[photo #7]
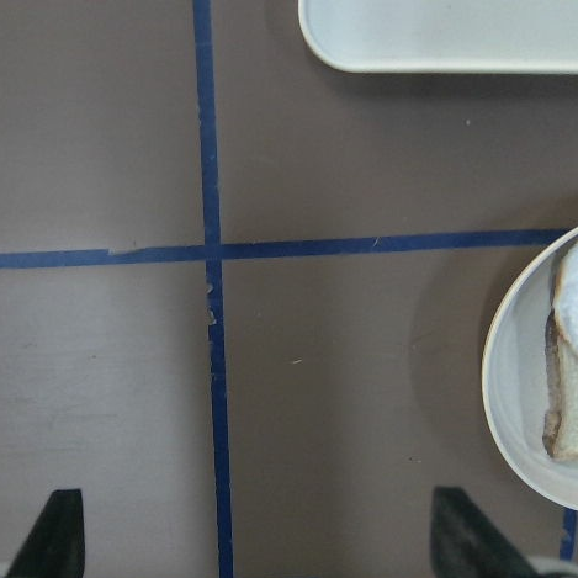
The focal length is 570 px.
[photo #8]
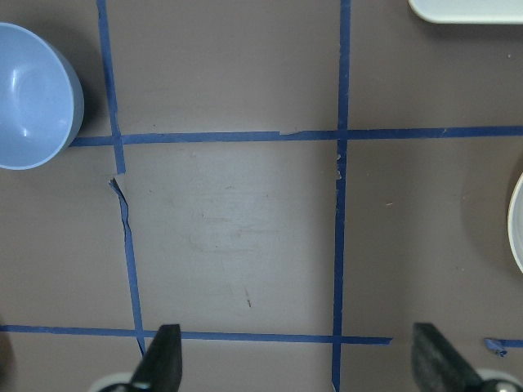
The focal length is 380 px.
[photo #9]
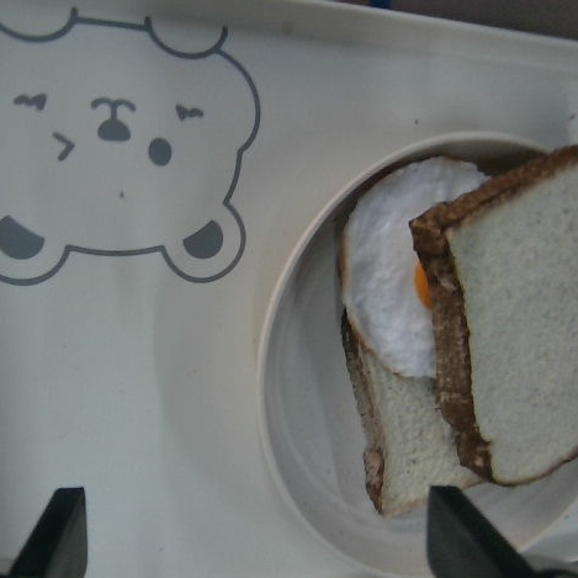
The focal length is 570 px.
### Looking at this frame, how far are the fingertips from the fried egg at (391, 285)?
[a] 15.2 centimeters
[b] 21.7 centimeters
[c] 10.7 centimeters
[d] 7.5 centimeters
[c]

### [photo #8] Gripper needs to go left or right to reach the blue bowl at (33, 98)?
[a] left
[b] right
[a]

